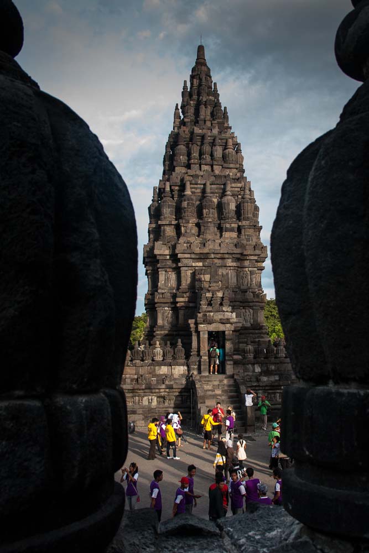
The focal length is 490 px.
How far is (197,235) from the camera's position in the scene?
1222 inches

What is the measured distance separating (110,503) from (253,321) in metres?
27.8

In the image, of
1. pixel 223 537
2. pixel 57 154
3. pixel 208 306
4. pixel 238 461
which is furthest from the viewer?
pixel 208 306

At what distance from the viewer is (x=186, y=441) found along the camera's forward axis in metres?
17.1

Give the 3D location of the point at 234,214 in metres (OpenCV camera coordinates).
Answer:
(3.23, -4.00, 31.45)

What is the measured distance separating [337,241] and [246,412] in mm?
17109

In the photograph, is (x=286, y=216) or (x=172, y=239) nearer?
(x=286, y=216)

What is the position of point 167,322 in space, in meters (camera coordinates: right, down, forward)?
(-1.03, 2.74, 29.36)

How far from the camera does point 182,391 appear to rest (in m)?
21.7

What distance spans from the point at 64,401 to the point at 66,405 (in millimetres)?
18

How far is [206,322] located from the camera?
23.7 meters

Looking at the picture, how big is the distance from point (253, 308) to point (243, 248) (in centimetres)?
385

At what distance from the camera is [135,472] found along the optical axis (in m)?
9.05

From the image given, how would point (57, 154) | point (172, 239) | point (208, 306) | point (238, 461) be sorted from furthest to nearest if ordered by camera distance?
point (172, 239)
point (208, 306)
point (238, 461)
point (57, 154)

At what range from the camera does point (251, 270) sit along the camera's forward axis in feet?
102

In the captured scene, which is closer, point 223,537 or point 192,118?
point 223,537

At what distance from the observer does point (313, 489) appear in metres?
2.46

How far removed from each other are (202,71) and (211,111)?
4.92m

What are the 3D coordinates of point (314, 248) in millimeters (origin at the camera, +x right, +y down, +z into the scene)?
(671, -144, 2529)

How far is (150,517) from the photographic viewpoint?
2.77 meters

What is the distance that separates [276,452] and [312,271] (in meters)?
9.30

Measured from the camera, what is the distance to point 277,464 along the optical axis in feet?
33.8
